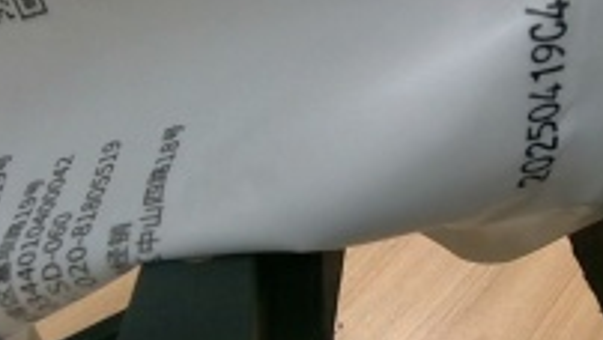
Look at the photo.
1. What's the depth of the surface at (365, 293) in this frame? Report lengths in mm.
255
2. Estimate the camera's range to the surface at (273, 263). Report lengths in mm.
73
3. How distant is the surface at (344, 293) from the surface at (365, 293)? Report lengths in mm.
8
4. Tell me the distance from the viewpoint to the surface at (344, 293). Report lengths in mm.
256
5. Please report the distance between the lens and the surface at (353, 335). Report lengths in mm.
239
